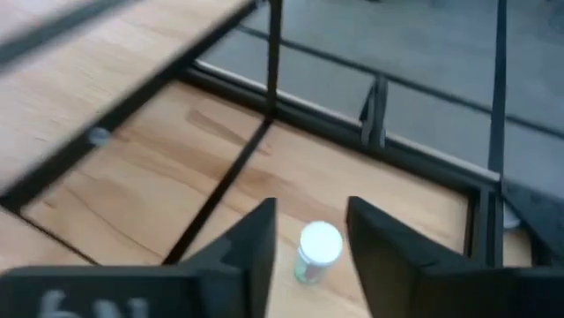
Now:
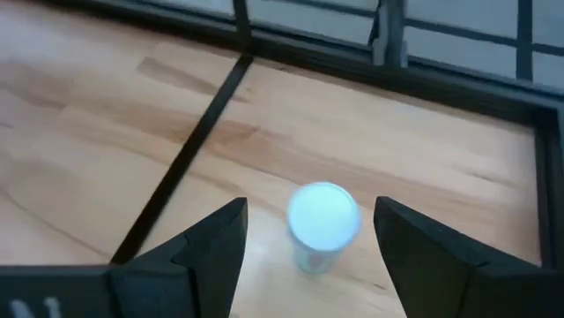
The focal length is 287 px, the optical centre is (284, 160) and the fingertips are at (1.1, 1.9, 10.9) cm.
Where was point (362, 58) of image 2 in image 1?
[354, 135]
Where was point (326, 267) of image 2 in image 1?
[317, 279]
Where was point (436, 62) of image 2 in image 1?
[405, 146]
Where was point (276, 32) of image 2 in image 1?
[294, 106]
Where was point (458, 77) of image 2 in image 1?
[419, 157]
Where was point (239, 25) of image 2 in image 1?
[268, 97]
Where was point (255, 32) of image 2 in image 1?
[278, 103]
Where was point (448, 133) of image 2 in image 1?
[408, 195]
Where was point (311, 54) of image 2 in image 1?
[318, 125]
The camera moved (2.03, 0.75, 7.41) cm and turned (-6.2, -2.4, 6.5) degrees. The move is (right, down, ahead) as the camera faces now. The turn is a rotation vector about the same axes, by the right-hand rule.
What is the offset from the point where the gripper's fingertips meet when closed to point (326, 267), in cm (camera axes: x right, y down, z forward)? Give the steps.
Match in image 1: (317, 279)
Lens distortion: small
Corrected for the turn = (317, 279) rotated by (6.2, 2.4, -6.5) degrees = (339, 240)
Disparity in y = 240 - 267 = -27 px
Pixels from centre = 240 - 160 = 80 px
Depth = (focal length * move down - pixels from centre * move ahead) / disparity = (287 * 0.75 - 80 * 7.41) / (-27) = (215.25 - 592.8) / (-27) = -377.55 / (-27) = 14.0 cm
Right of the camera = (x - centre x) * depth / focal length = (326 - 284) * 14.0 / 287 = 2.0 cm
Down from the camera = (y - centre y) * depth / focal length = (267 - 160) * 14.0 / 287 = 5.2 cm
Offset = (right, down, depth) - fingertips = (2.0, 5.2, 14.0) - (1.1, 1.9, 10.9) = (0.9, 3.3, 3.1) cm
Between the fingers? no
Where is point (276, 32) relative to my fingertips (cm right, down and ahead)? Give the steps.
Match in image 1: (294, 106)
Lens distortion: small
Corrected for the turn = (294, 106) rotated by (6.2, 2.4, -6.5) degrees = (298, 71)
Disparity in y = 71 - 32 = 39 px
Pixels from centre = 71 - 160 = -89 px
Depth = (focal length * move down - pixels from centre * move ahead) / disparity = (287 * 0.75 - (-89) * 7.41) / 39 = (215.25 - (-659.49)) / 39 = 874.74 / 39 = 22.4 cm
Right of the camera = (x - centre x) * depth / focal length = (276 - 284) * 22.4 / 287 = -0.6 cm
Down from the camera = (y - centre y) * depth / focal length = (32 - 160) * 22.4 / 287 = -10.0 cm
Offset = (right, down, depth) - fingertips = (-0.6, -10.0, 22.4) - (1.1, 1.9, 10.9) = (-1.7, -11.9, 11.5) cm
Between the fingers? no
